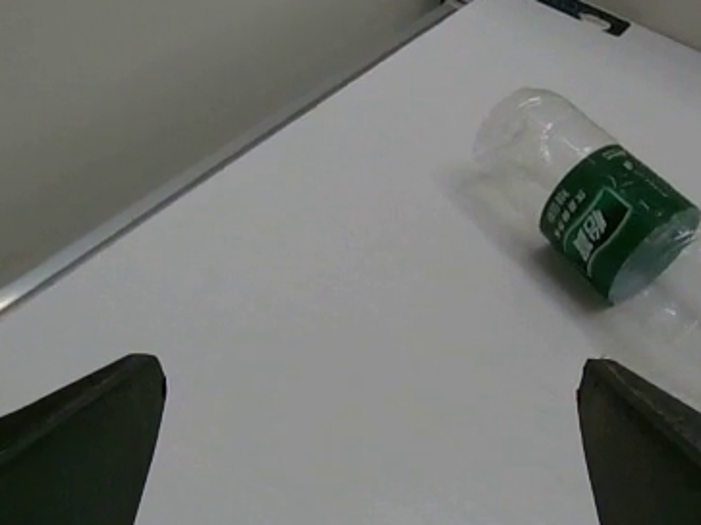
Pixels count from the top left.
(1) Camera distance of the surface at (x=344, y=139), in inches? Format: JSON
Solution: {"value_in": 18.2}
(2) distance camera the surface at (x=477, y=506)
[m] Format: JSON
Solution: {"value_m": 0.304}
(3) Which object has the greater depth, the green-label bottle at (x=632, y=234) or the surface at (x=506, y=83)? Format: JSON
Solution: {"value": "surface at (x=506, y=83)"}
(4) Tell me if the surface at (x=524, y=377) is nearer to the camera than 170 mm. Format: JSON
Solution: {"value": false}
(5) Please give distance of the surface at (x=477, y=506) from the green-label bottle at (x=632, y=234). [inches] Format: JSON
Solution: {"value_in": 5.7}
